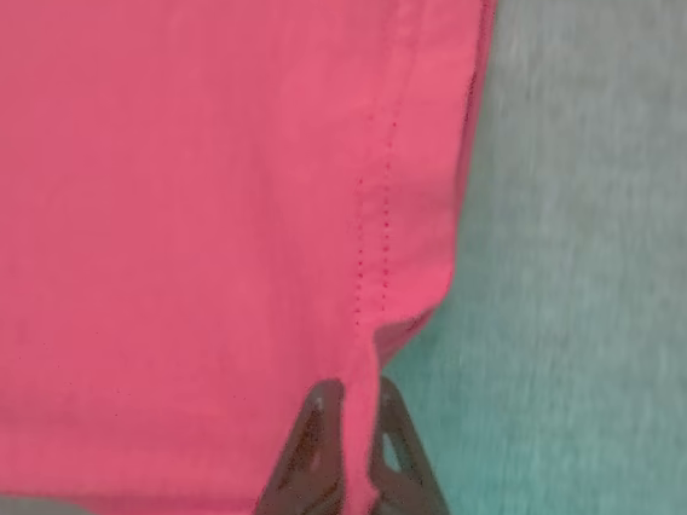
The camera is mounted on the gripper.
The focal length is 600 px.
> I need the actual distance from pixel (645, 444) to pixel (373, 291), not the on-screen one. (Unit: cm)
About 6.1 cm.
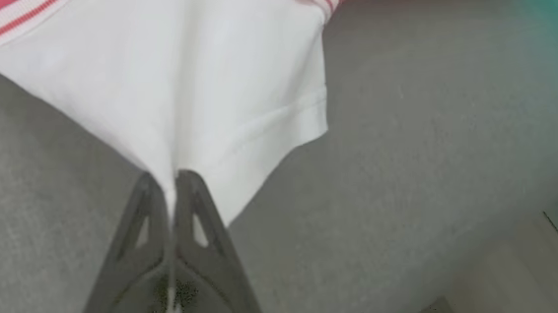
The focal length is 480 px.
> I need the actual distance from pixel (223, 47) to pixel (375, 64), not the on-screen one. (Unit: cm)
About 13.8 cm.
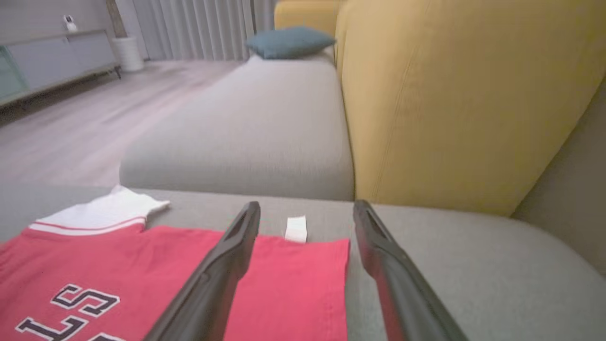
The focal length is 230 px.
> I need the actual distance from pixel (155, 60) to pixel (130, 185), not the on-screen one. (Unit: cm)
About 383.2 cm.
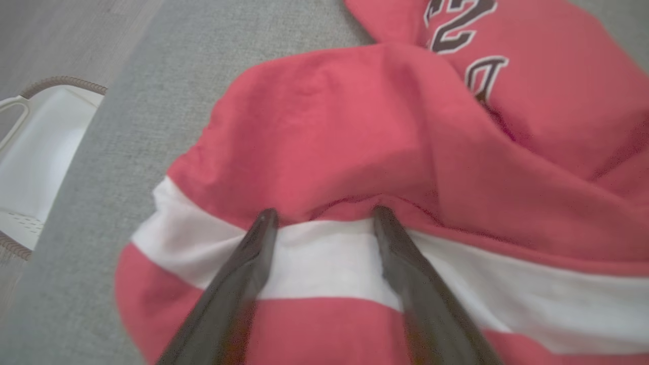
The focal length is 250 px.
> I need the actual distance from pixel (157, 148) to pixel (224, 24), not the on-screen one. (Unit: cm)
About 7.6 cm.
